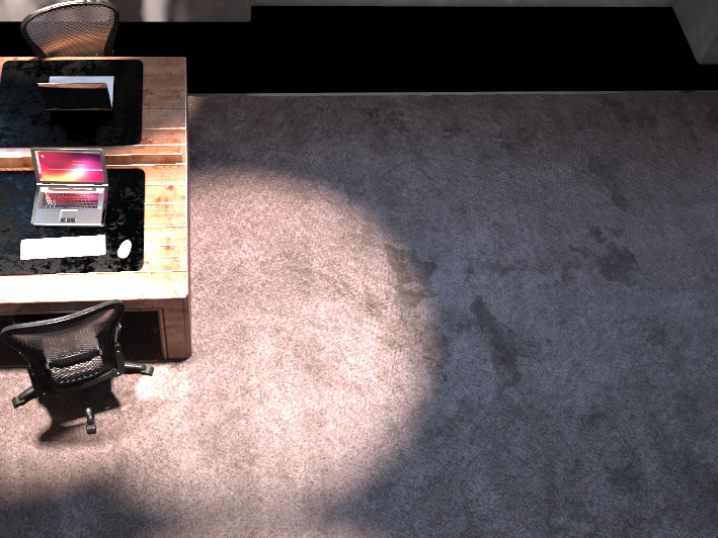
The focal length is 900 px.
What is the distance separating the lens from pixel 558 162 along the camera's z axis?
21.0 ft

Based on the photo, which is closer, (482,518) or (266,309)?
(482,518)

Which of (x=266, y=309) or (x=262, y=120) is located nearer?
(x=266, y=309)

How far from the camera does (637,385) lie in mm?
5551

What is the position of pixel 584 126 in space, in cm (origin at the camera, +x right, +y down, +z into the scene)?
(164, -104, 663)

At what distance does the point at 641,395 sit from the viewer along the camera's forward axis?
5.51 metres

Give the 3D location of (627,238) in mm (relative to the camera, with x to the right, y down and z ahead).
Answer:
(1785, -210, 6133)

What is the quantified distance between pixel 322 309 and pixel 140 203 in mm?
1327

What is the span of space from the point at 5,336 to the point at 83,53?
7.12 feet

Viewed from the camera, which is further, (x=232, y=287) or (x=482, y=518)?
(x=232, y=287)

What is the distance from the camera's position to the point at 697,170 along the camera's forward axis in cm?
654

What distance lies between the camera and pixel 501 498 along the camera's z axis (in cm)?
507

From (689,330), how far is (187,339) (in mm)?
3126

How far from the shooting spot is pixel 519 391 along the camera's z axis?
17.8ft

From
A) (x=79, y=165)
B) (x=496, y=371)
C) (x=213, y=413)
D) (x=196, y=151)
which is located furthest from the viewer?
(x=196, y=151)

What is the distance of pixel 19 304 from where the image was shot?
4.53m

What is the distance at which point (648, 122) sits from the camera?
22.1 feet

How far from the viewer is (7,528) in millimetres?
4616

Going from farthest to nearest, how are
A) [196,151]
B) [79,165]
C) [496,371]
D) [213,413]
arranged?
[196,151], [496,371], [213,413], [79,165]

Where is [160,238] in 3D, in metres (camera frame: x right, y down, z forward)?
(-1.07, -0.17, 4.80)

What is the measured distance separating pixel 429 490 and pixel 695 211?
283 centimetres

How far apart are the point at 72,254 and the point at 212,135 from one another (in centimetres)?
180

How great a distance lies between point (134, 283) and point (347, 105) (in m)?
2.47
